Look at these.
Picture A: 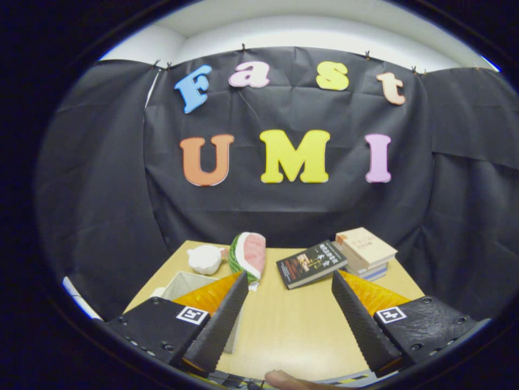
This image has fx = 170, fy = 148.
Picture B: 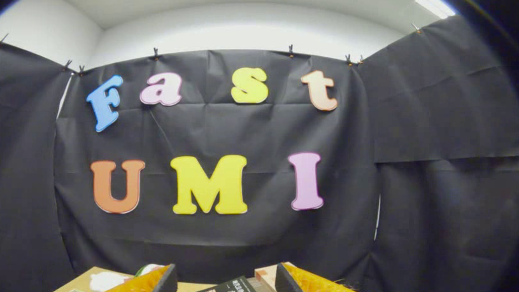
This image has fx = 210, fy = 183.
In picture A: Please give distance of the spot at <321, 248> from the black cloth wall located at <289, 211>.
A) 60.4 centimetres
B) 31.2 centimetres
B
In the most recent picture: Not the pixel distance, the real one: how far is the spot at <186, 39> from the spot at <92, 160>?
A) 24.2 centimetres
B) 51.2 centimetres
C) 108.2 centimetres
C
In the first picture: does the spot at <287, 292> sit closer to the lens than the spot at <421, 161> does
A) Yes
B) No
A
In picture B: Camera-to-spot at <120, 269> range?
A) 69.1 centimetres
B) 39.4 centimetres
A
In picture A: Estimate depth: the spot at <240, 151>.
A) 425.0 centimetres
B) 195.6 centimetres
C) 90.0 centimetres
C
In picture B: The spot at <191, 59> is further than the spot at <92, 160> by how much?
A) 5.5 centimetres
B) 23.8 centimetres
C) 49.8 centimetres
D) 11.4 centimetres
B
